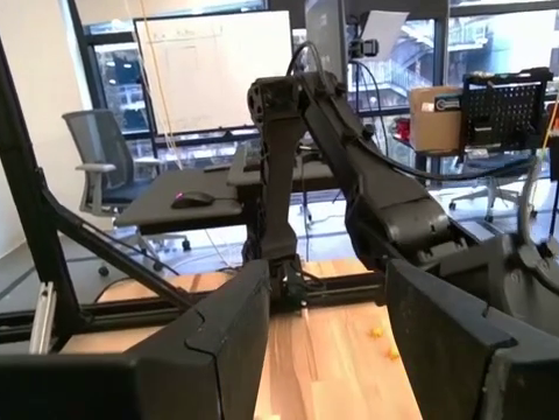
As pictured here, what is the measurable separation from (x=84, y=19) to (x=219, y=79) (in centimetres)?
128.0

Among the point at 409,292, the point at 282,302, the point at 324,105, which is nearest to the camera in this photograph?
the point at 409,292

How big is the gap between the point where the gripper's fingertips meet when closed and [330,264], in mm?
730

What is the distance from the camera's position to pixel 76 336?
2.210 feet

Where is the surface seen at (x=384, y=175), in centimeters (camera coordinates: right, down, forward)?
(9.5, -3.1, 33.5)

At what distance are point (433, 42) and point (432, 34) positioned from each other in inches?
2.78

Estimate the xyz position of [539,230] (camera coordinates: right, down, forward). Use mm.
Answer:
(1941, 152, 2705)

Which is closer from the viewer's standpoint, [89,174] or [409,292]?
[409,292]

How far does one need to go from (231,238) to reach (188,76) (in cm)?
134.1

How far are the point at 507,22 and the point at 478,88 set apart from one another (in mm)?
1897

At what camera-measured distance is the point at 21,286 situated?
9.053 ft

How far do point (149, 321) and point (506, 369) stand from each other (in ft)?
2.310

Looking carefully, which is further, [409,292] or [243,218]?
[243,218]

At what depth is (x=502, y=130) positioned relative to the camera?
82.56 inches

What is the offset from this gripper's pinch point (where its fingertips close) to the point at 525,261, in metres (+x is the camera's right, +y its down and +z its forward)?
(0.135, 0.013, 0.114)

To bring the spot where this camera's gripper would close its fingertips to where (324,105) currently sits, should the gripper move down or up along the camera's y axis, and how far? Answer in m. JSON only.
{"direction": "up", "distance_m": 0.126}

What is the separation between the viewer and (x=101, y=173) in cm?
252.0

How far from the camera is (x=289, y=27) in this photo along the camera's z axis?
2.997m

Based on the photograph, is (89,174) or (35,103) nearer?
(89,174)

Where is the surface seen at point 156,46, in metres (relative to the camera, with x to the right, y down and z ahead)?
(-0.953, -1.273, 2.967)

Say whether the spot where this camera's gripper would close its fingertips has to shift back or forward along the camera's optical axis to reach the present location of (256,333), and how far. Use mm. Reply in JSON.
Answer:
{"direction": "back", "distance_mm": 24}

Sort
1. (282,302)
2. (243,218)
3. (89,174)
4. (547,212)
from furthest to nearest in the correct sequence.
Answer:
(547,212), (89,174), (243,218), (282,302)

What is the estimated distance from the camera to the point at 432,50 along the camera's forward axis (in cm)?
334.9

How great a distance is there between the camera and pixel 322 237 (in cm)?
298.4

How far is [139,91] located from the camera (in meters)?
3.360

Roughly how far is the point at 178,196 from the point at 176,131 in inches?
86.78

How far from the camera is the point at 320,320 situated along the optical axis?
0.649 m
